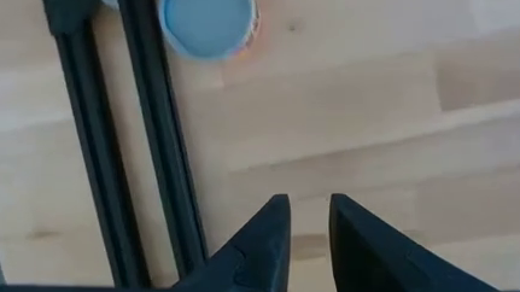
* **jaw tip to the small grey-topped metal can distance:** 191mm
